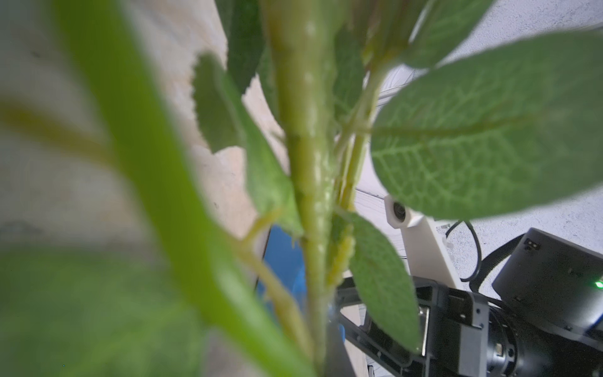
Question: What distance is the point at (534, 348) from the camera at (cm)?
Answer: I'd say 16 centimetres.

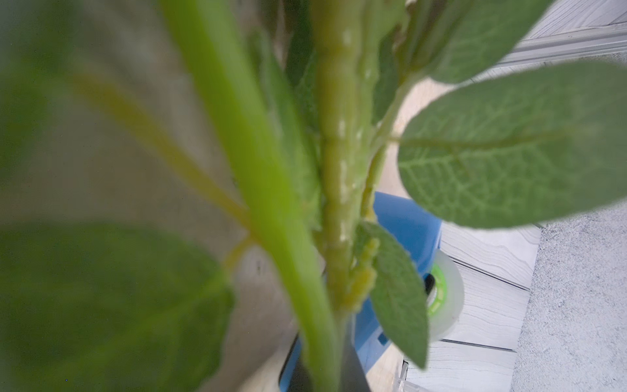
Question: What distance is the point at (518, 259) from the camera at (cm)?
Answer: I'd say 45 centimetres.

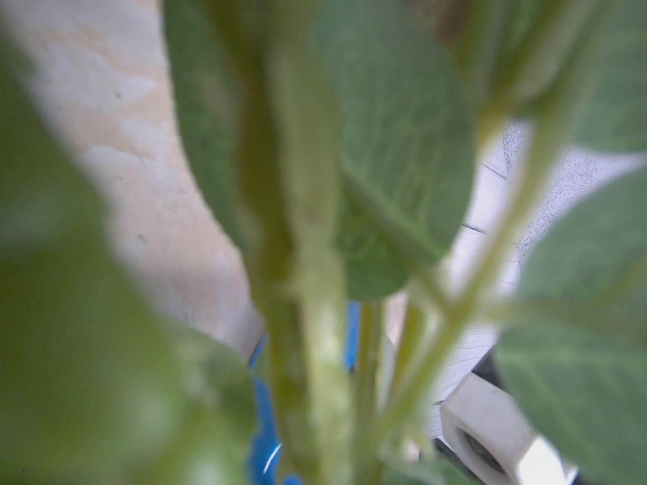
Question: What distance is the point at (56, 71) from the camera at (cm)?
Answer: I'd say 7 centimetres.

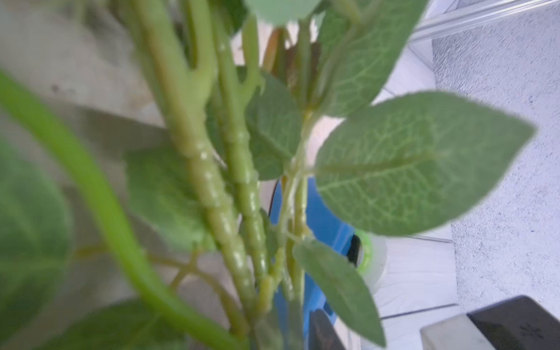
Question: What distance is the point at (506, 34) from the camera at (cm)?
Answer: I'd say 51 centimetres.

